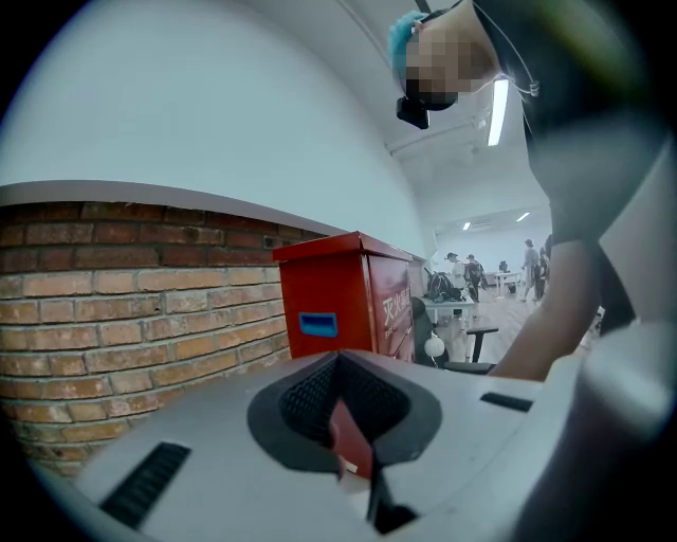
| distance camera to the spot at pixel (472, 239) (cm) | 327 |
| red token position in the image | Not in this picture. |
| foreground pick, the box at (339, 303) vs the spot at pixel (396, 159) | box at (339, 303) |
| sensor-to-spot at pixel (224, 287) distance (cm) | 40 |
